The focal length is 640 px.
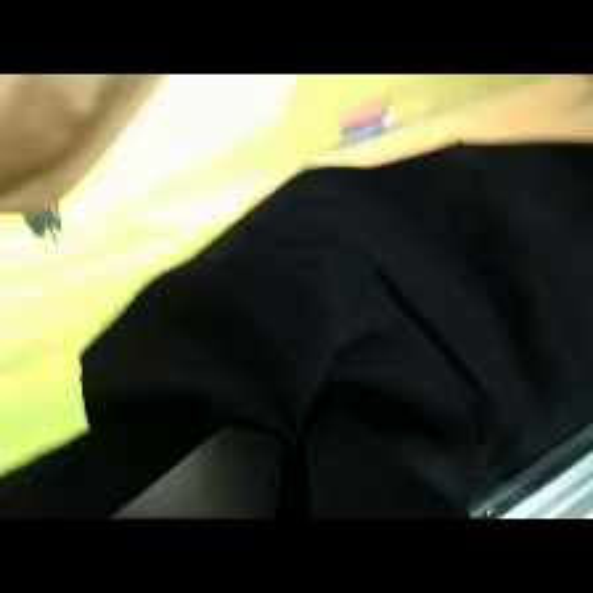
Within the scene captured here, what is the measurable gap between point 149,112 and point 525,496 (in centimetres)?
40.8

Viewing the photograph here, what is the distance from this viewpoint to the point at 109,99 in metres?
0.422

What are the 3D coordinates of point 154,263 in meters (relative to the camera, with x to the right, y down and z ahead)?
(-0.081, -0.029, 0.425)

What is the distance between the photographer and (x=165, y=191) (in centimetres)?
43.0

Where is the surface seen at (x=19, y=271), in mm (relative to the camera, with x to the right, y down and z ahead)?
(-160, -22, 397)

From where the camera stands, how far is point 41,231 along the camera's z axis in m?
0.402

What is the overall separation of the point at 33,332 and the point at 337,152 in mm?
251

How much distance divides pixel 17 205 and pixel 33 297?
59 mm

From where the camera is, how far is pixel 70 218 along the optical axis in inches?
16.08

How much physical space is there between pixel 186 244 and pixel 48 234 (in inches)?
3.48

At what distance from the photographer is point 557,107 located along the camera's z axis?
0.552 meters

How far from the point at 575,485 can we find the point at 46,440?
0.412m

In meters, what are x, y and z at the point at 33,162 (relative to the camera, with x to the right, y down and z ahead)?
(-0.155, -0.092, 0.405)

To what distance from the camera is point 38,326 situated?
398 millimetres

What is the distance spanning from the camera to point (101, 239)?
0.414m

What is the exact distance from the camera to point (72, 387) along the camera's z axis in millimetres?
404

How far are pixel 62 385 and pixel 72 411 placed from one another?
0.060ft

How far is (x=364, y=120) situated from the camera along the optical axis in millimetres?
485
